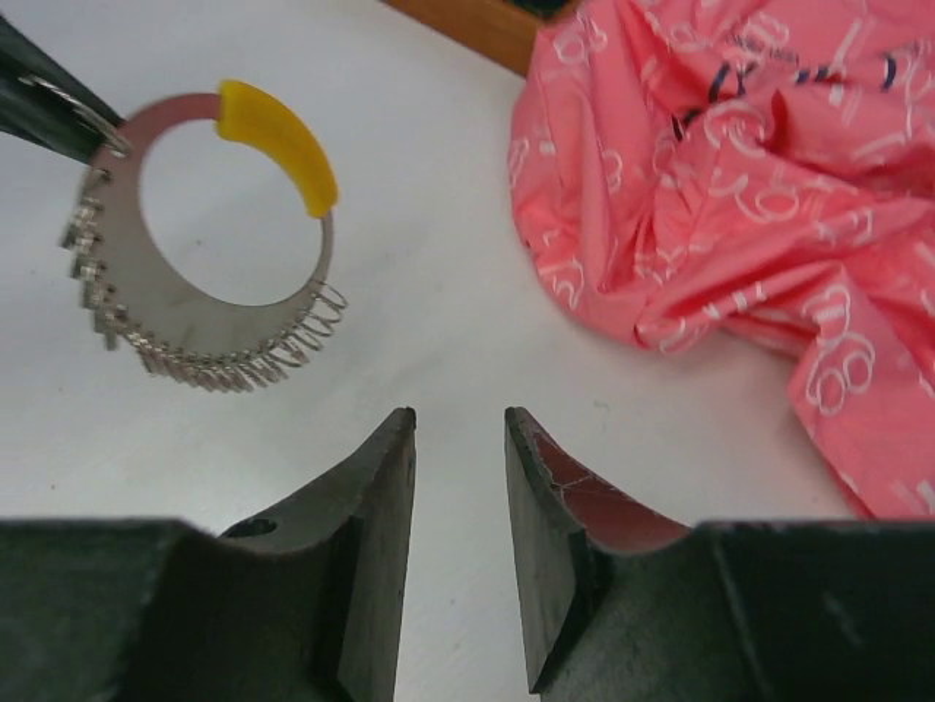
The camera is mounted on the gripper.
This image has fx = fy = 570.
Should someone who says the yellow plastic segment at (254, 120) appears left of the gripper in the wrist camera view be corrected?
No.

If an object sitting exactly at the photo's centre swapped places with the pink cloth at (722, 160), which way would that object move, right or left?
Right.

